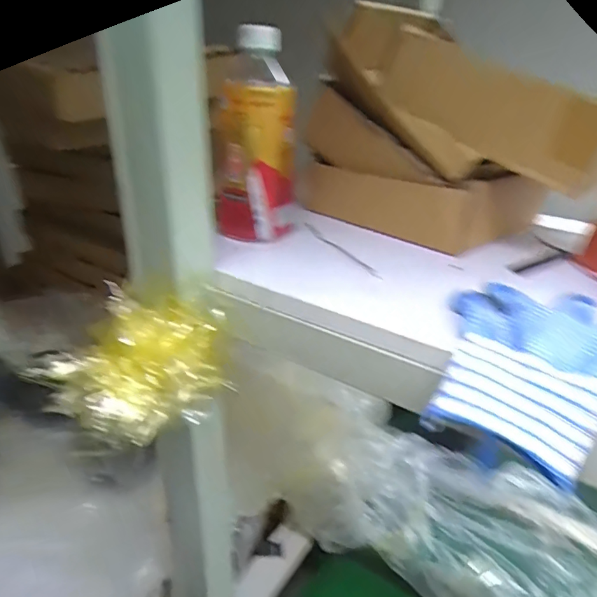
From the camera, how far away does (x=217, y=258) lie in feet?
1.41

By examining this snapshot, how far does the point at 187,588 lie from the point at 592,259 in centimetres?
66.1

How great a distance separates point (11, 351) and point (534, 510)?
0.92 m

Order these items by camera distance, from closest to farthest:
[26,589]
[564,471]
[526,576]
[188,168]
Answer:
[564,471], [188,168], [26,589], [526,576]

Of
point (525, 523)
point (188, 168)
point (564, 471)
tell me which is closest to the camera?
point (564, 471)

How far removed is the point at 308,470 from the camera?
30.27 inches

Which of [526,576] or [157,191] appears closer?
[157,191]

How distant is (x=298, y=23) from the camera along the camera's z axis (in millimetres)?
466

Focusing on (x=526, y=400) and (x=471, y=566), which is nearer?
(x=526, y=400)

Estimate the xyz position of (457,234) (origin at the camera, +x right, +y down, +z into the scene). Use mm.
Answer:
(155, -62, 466)

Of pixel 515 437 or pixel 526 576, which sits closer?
pixel 515 437

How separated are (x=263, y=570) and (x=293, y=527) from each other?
10.2cm

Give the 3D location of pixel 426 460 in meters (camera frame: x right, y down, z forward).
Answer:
(0.218, 0.275, 0.815)

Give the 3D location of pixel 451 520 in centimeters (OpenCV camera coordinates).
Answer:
(24.9, 36.1, 78.0)

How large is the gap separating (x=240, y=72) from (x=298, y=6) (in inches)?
4.35

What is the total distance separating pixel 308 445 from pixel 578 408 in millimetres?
538

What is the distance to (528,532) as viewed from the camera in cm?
76.1

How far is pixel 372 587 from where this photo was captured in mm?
716

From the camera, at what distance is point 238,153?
44.2cm

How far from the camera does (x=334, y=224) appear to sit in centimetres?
49.1

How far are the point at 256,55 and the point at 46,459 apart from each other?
66.8 cm

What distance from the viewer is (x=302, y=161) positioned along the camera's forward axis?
0.55 meters

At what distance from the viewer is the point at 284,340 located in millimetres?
448
